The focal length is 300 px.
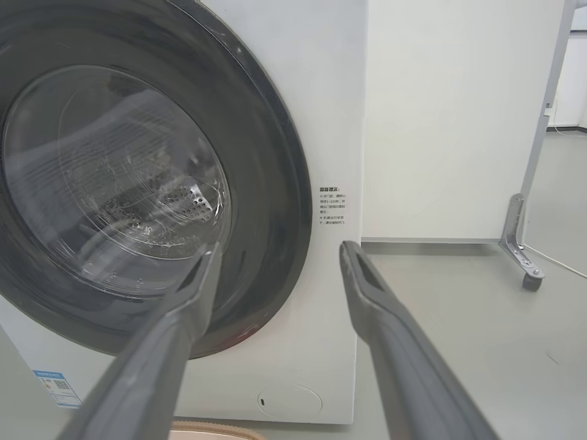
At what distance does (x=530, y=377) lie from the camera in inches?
24.61

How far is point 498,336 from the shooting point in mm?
743

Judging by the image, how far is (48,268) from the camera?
42.8 centimetres

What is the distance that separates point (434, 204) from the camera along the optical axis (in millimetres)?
1019

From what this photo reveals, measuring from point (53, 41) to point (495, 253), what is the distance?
1.33 metres

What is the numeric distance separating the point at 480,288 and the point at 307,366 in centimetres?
73.7

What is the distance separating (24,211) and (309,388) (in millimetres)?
508

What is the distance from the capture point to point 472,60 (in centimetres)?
85.1

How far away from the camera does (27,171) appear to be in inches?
15.68

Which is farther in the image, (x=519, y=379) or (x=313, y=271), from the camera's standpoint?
(x=519, y=379)

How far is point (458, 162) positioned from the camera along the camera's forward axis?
3.139ft

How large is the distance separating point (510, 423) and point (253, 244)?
0.61 meters

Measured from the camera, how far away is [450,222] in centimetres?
103.1

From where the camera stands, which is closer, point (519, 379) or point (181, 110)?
point (181, 110)

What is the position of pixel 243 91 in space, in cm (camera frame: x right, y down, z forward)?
(-5.0, -12.8, 30.9)

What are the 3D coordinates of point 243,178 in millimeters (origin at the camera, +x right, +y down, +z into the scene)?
(-59, -48, 356)

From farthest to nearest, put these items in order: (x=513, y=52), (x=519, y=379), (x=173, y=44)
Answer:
(x=513, y=52)
(x=519, y=379)
(x=173, y=44)

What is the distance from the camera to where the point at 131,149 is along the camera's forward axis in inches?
15.78

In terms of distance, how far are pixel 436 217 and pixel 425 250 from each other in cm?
20.9

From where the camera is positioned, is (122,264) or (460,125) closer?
(122,264)

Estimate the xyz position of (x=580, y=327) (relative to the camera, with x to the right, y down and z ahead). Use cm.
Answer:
(75.2, 28.1, 74.6)

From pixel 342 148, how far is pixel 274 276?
175 mm

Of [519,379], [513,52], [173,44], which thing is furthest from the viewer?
[513,52]
